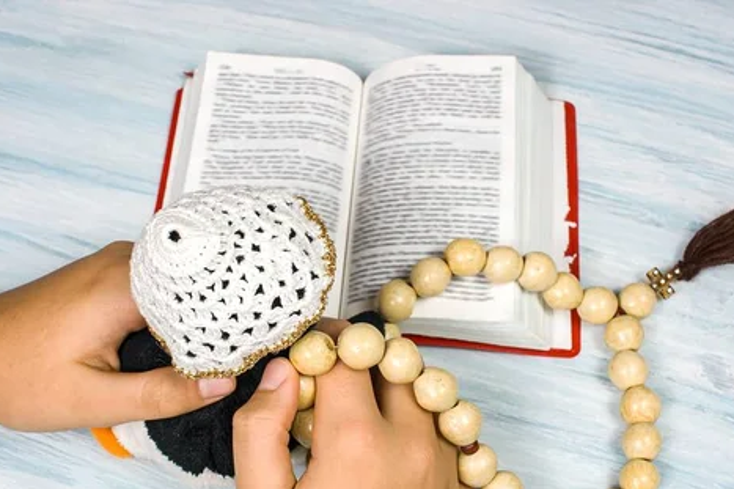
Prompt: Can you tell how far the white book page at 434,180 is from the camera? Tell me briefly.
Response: 615 millimeters from the camera.

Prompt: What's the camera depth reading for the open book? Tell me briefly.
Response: Close to 617 millimeters.

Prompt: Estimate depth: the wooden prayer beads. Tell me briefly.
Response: Roughly 531 millimeters from the viewpoint.

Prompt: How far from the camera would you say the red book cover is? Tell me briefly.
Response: About 602 millimeters from the camera.

